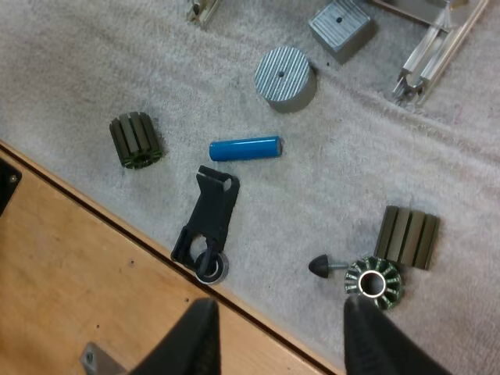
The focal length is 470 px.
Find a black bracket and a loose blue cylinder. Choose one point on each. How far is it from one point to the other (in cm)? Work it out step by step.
Black bracket: pixel (209, 223), depth ≈ 42.2 cm
Loose blue cylinder: pixel (244, 149), depth ≈ 42.1 cm
Difference across the image ≈ 7.2 cm
Depth difference = 42.2 − 42.1 = 0.1 cm
Straight-line distance = √(difference across the image² + depth difference²) = √(7.2² + 0.1²) = 7.2 cm
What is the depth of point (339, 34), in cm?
39.4
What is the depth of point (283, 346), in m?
0.395
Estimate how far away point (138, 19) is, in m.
0.505
